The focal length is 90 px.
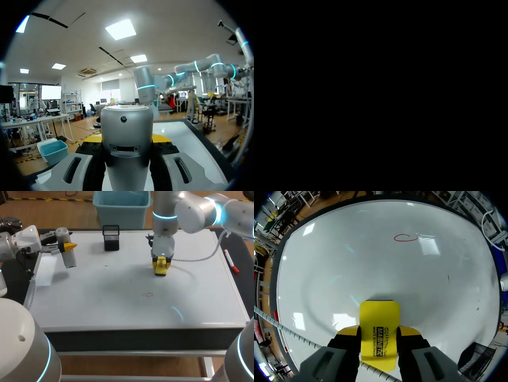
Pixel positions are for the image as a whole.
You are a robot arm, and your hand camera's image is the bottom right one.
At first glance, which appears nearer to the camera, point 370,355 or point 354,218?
point 370,355

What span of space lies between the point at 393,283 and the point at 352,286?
0.064m

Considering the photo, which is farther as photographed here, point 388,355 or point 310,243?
point 310,243

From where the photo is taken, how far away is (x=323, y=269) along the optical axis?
0.141 metres

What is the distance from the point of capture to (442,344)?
0.118 meters

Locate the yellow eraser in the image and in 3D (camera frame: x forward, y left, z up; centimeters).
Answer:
(379,337), at (9.3, 0.2, -5.8)

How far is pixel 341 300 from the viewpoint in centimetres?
13.2

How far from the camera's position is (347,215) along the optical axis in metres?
0.160

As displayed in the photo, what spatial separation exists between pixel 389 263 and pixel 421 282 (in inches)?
2.34

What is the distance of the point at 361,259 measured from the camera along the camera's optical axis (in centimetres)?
14.1

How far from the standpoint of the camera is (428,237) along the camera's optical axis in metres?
0.147

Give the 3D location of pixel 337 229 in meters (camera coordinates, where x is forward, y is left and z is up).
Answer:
(0.154, 0.093, 0.125)

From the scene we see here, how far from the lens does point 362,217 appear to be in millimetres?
157

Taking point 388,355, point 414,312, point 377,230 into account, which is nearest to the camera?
point 388,355

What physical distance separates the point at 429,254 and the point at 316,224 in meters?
0.297

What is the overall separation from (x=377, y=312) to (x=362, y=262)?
0.084 m

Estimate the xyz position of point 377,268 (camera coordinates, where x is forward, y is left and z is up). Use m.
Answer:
(0.139, 0.005, 0.028)

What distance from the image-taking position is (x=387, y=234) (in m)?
0.148
